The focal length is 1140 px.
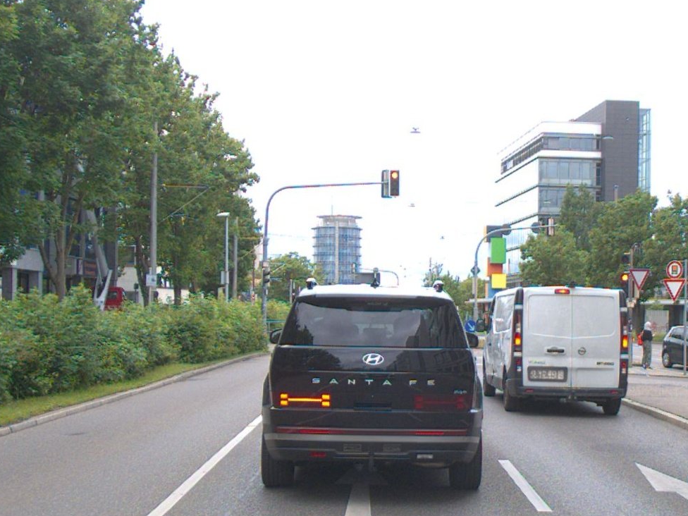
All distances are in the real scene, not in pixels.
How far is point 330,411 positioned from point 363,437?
0.35 meters

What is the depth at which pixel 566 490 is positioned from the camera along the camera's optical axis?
32.0 feet

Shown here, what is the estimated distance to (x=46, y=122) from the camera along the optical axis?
35410 millimetres

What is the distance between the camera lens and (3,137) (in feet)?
102

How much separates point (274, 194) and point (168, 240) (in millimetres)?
18744

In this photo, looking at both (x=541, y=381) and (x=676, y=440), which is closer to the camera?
(x=676, y=440)

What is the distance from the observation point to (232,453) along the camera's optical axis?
12.2 metres

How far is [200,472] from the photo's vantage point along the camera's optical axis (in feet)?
35.2

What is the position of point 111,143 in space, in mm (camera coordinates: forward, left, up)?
(40116, 8001, 3752)

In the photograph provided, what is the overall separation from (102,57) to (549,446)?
23405 mm

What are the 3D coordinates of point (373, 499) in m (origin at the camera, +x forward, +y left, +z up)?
(9.26, -0.24, -1.88)

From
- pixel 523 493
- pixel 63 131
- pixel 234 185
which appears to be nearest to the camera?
pixel 523 493

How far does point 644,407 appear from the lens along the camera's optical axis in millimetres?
18462

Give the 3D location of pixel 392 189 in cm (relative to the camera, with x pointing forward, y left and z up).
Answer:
(4151, -179, 236)

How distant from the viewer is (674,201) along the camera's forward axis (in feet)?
236

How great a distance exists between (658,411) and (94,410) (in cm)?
898

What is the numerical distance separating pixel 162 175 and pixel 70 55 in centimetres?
2384

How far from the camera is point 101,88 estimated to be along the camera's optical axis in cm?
3304

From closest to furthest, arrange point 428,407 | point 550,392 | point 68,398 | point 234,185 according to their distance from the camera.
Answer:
1. point 428,407
2. point 550,392
3. point 68,398
4. point 234,185

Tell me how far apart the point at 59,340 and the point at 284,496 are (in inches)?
429

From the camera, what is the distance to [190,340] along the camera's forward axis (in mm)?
30792

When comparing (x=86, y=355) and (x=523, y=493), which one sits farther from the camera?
(x=86, y=355)

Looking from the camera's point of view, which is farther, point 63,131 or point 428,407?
point 63,131
